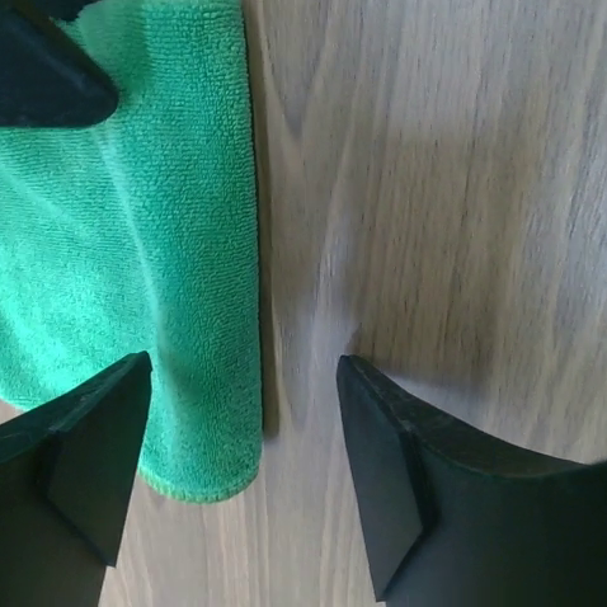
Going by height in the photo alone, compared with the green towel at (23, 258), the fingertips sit lower.
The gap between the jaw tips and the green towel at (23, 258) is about 9.7 centimetres.
